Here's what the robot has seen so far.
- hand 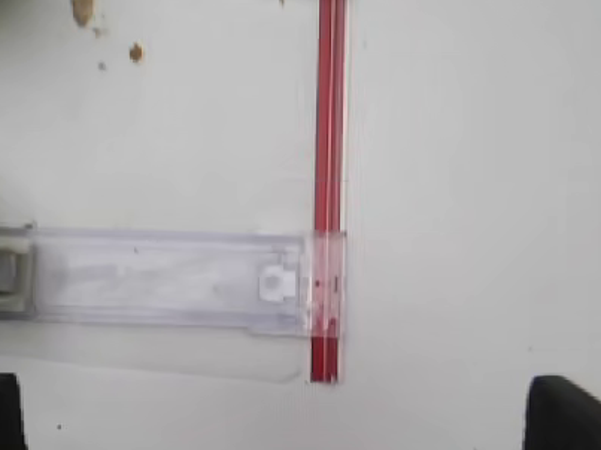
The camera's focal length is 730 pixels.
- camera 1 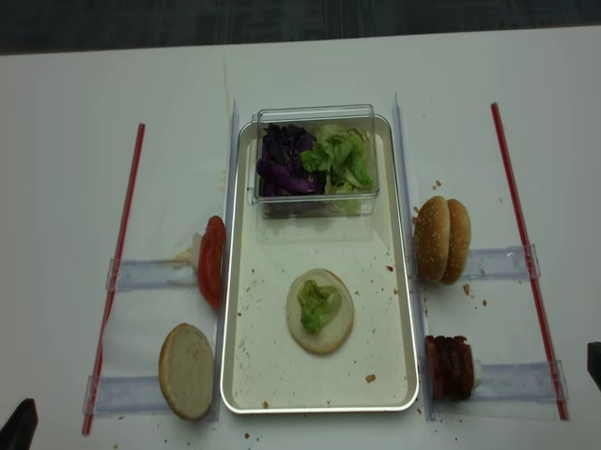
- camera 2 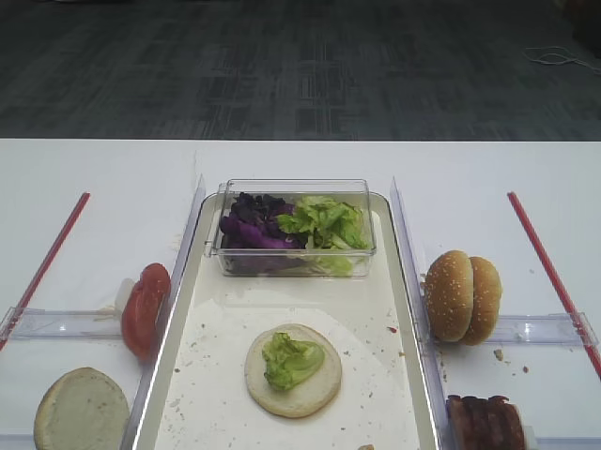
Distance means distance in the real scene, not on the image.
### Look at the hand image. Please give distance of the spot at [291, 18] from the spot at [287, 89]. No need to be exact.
about 3 cm

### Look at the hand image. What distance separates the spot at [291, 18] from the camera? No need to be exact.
about 28 cm

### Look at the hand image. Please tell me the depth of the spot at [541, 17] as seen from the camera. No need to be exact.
about 28 cm

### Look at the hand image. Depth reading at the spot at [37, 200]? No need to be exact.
about 27 cm

